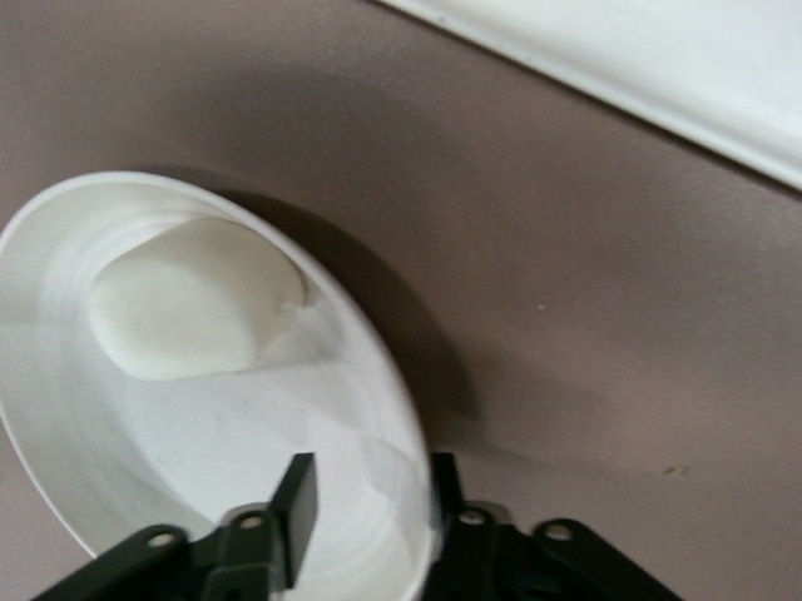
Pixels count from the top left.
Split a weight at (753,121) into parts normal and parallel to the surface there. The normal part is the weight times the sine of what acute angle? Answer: 88°
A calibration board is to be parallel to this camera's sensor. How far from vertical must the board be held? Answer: 62°
